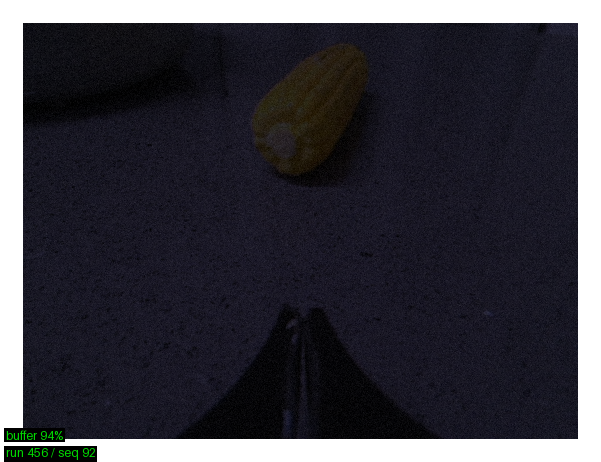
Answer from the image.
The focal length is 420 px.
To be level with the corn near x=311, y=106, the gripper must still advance 5in.
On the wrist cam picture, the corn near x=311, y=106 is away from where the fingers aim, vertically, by 2in up.
